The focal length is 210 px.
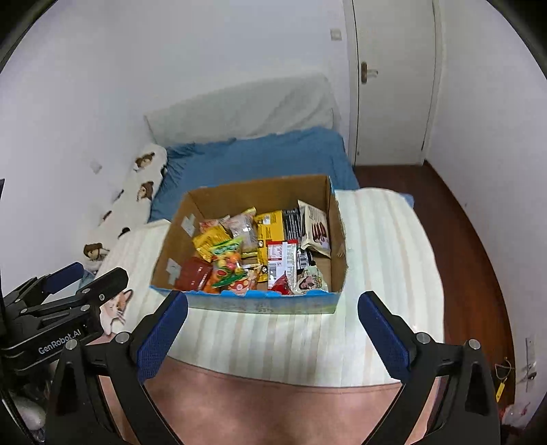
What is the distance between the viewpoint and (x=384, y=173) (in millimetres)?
1894

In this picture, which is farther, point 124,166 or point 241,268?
point 124,166

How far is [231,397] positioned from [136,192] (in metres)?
1.45

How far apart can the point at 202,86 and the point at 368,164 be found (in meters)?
1.82

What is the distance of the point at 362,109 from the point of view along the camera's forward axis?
1557 mm

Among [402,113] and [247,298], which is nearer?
[247,298]

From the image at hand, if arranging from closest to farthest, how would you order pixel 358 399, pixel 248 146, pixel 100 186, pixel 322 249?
pixel 358 399 → pixel 322 249 → pixel 100 186 → pixel 248 146

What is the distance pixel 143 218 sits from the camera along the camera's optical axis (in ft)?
3.97

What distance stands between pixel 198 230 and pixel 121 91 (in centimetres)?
179.7

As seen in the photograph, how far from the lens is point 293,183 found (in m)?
0.49

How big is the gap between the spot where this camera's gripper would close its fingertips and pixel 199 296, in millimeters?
281

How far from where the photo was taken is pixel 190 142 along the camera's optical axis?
1.76 m

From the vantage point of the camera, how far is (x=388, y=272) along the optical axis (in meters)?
0.41

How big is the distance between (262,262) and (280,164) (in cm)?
110.1

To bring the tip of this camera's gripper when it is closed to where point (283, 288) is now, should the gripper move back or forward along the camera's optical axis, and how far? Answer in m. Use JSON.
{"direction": "forward", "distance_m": 0.287}

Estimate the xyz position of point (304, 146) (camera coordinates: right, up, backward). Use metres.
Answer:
(0.244, 0.672, -1.544)

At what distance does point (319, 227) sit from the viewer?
0.48 metres

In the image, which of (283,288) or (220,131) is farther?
(220,131)

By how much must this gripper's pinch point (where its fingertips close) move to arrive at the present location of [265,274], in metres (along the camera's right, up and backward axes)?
(-0.018, -0.055, -0.334)

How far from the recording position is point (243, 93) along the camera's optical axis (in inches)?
55.87

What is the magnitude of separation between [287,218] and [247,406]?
0.43 m

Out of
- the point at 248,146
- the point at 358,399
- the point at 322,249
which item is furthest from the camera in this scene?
the point at 248,146

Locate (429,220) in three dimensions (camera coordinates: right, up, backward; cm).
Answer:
(136.1, 10.5, -146.9)

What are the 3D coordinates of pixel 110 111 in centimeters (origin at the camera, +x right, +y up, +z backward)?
(-132.8, 99.3, -112.3)

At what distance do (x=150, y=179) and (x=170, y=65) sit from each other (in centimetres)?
102.2

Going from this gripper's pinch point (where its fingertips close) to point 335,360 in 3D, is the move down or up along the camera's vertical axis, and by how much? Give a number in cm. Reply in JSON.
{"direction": "down", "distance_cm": 20.6}

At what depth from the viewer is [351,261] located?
450 millimetres
